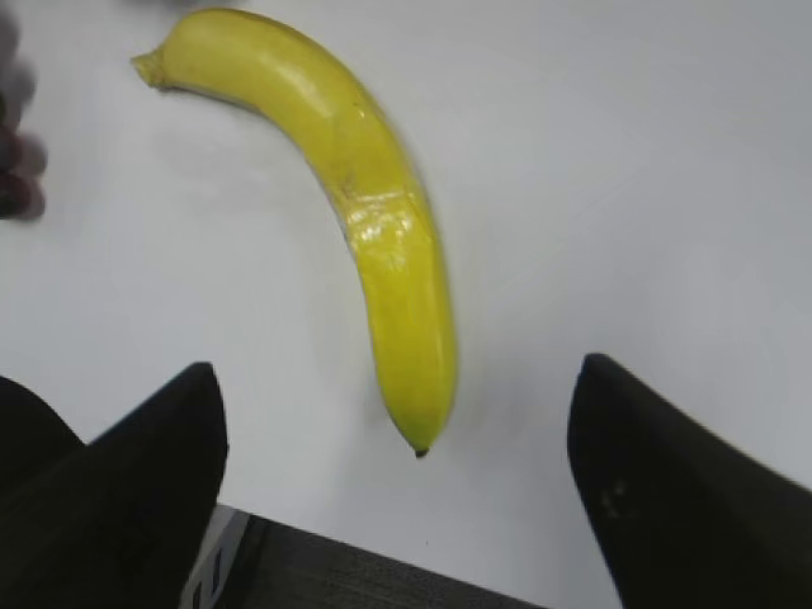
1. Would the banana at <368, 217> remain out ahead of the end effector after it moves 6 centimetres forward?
Yes
